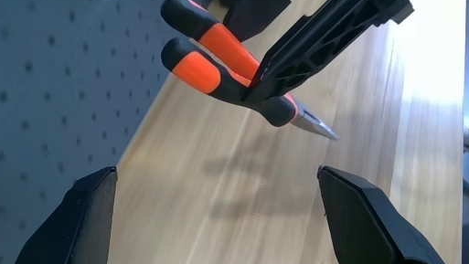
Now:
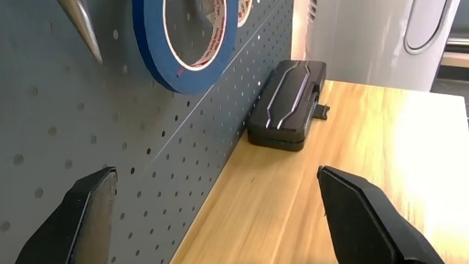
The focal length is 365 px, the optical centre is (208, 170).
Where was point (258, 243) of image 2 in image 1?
[228, 109]
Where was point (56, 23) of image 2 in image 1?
out of view
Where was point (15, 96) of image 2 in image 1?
out of view
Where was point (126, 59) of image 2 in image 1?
out of view
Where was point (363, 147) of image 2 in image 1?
hidden
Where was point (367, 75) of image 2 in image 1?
out of view
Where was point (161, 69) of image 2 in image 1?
out of view
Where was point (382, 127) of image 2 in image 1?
out of view
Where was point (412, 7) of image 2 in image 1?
out of view
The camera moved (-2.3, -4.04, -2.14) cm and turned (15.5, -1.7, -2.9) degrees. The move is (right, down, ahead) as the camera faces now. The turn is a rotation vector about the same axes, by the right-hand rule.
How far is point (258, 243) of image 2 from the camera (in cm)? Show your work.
Same point in image 1: (228, 109)
Lens distortion: small
With the camera's turn undone = (228, 109) rotated by (-15.5, 1.7, 2.9) degrees = (239, 210)
Shift in y = 210 - 243 = -33 px
Pixels from centre = 210 - 170 = 40 px
Depth = (focal length · move down - pixels from centre · move ahead) / shift = (365 · (-4.04) - 40 · (-2.14)) / (-33) = (-1474.6 - (-85.6)) / (-33) = -1389 / (-33) = 42.1 cm
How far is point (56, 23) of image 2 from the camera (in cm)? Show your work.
Same point in image 1: out of view, so can't triangulate
Depth by eye ≈ 19.3 cm
